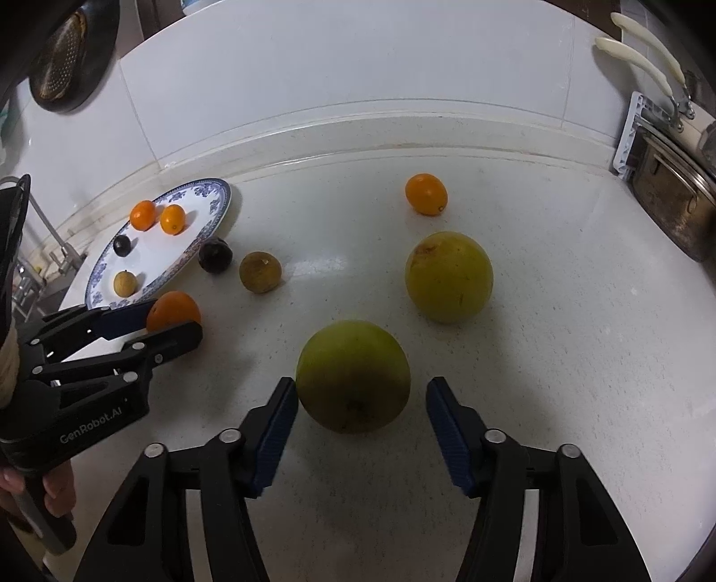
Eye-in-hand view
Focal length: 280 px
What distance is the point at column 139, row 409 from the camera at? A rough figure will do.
8 cm.
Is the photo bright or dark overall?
Fairly bright overall
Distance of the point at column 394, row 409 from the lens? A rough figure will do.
10 cm.
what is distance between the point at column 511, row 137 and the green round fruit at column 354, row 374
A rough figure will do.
37 cm.
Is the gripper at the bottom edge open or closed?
The gripper at the bottom edge is open.
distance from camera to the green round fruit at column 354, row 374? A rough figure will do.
10 cm.
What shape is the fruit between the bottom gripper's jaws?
The fruit is round, like a ball.
